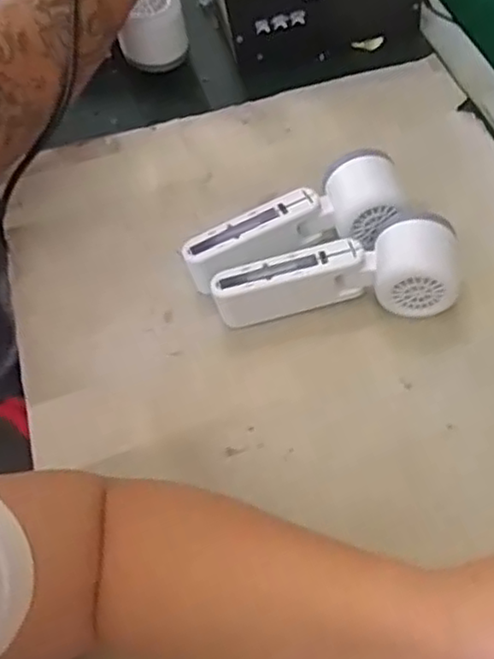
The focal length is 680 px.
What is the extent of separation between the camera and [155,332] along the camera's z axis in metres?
0.50

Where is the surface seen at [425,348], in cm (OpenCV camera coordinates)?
(12.4, 1.3, 45.4)

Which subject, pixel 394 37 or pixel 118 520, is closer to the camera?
pixel 118 520

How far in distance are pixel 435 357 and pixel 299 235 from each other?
5.23 inches

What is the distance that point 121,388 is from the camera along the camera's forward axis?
1.564ft

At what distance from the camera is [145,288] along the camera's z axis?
1.699ft

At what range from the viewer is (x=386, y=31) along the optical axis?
0.64 meters

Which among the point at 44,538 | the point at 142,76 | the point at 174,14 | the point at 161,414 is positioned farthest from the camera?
the point at 142,76

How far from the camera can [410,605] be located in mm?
253

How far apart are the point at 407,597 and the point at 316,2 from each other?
1.736 feet

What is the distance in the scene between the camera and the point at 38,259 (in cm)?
55.1

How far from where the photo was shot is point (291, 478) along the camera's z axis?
41.7 centimetres

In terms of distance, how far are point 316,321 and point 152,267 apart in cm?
13.4

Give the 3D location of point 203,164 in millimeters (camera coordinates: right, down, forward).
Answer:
(-31, -137, 591)

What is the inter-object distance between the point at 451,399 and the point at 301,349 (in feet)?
0.36

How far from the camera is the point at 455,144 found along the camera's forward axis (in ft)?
1.81

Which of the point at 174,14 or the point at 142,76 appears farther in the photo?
the point at 142,76

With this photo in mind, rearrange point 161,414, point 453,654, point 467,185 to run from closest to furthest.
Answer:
point 453,654
point 161,414
point 467,185

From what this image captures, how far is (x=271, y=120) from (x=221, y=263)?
0.656 ft

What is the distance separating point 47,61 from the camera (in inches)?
20.13

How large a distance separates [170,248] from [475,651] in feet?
1.25

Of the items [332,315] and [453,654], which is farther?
[332,315]

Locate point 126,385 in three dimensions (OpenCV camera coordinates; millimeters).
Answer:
(-76, 38, 477)
